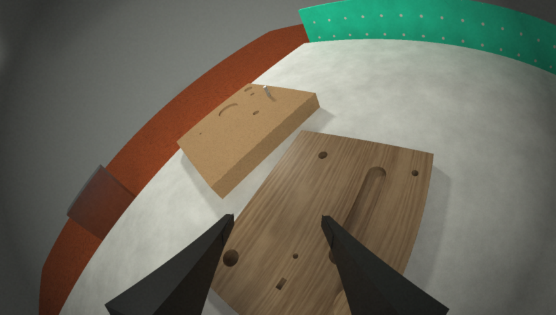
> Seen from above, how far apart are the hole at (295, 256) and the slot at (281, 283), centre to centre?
2.4 cm.
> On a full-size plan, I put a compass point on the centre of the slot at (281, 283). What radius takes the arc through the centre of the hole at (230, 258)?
5.3 cm.
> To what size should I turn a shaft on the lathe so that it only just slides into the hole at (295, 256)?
0.5 cm.
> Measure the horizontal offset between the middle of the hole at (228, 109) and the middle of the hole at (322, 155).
20.8 cm.
